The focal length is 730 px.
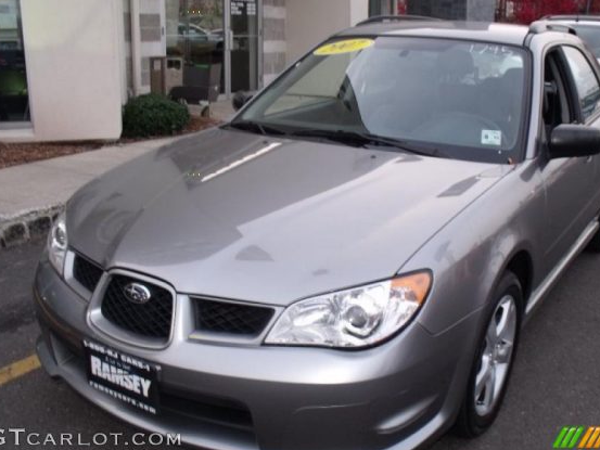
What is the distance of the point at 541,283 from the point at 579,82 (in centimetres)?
149

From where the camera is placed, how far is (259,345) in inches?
93.8

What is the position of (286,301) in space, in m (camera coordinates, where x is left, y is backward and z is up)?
(0.04, -2.41, -0.25)

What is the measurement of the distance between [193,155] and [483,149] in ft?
4.72

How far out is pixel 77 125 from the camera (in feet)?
27.7

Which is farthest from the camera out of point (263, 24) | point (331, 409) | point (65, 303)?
point (263, 24)

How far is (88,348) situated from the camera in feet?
8.72

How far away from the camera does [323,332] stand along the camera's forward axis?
2.40 m

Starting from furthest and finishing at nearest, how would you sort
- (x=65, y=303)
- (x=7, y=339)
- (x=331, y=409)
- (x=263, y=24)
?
(x=263, y=24)
(x=7, y=339)
(x=65, y=303)
(x=331, y=409)

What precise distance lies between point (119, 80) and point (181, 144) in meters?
4.96

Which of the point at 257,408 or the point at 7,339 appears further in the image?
the point at 7,339

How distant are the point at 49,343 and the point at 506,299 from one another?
1915mm

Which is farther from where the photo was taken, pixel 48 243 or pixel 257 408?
pixel 48 243

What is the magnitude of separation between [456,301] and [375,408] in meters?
0.49

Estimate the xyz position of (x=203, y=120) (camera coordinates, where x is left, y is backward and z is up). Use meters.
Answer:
(1.36, -10.26, 1.47)

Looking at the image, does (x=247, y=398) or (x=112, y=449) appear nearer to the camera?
(x=247, y=398)

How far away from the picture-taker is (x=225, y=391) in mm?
2361

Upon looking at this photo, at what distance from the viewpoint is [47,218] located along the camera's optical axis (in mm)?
5730

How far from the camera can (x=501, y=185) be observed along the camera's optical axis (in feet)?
10.4

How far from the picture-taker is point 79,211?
3190 mm

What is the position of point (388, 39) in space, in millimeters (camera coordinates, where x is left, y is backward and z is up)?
(-516, -4192, 1077)

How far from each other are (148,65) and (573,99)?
25.0 feet

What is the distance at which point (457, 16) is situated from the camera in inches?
669
